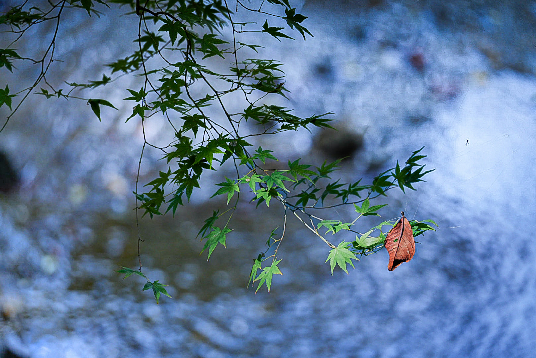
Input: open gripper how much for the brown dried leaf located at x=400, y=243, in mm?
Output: 37 millimetres
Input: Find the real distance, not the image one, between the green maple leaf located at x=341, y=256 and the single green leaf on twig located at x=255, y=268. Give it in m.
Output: 0.124 metres
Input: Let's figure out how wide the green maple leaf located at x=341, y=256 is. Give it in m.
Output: 0.050 metres
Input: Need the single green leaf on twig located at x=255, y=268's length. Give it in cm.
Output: 5.3 centimetres
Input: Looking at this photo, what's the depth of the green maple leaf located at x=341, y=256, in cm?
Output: 69.9 centimetres
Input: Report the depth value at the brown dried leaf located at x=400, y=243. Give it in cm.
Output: 63.4 centimetres
